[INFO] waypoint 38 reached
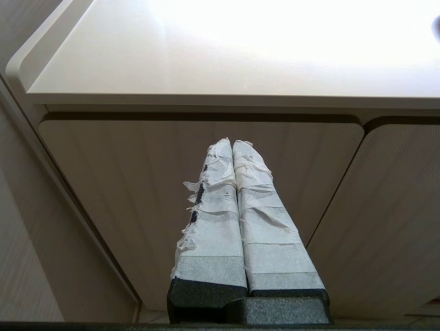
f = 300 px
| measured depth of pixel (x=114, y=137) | 0.344 meters |
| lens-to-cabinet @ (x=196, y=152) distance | 0.363 meters |
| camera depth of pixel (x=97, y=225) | 0.495 meters |
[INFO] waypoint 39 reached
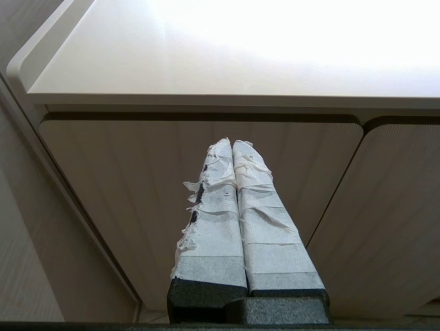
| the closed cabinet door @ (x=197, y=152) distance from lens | 0.364 meters |
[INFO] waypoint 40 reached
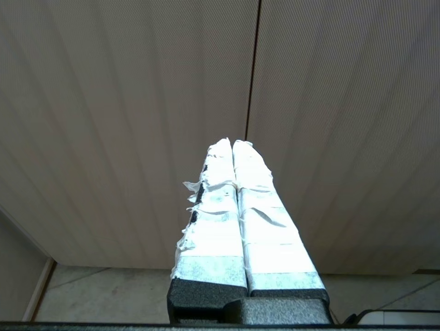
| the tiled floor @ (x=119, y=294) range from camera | 0.854 meters |
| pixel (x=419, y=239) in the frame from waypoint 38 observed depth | 0.505 meters |
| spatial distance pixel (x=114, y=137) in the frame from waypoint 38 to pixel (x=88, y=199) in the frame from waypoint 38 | 0.148 meters |
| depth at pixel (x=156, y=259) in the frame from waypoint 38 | 0.598 meters |
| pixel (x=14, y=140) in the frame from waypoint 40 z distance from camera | 0.437 meters |
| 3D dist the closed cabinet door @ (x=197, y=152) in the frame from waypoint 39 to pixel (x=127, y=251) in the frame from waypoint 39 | 0.321 meters |
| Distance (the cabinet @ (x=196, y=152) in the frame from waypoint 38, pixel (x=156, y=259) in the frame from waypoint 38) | 0.330 meters |
